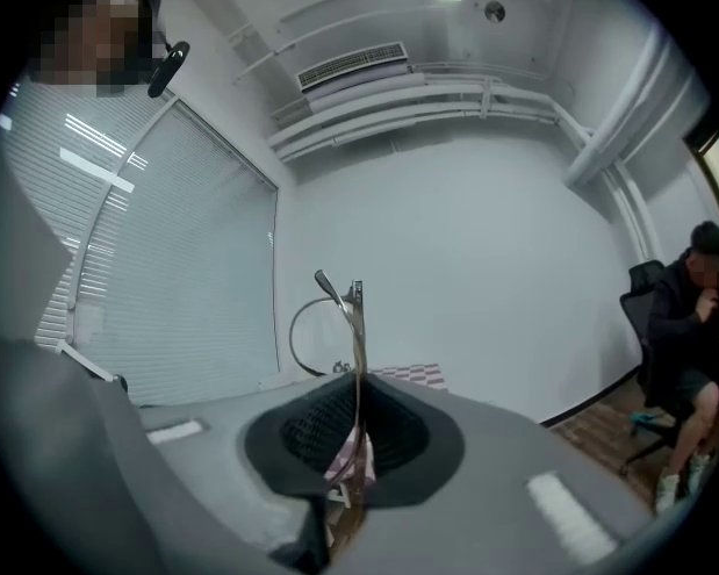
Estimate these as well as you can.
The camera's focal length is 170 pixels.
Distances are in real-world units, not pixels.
point 439,317 to point 455,202 straight line = 35.3in.
point 461,172 to point 263,311 straight line = 74.4in.
point 403,320 to point 429,215 straight line = 32.0in.
point 439,317 distance from viewpoint = 43.2in.
distance from camera to point 480,318 = 39.8in.
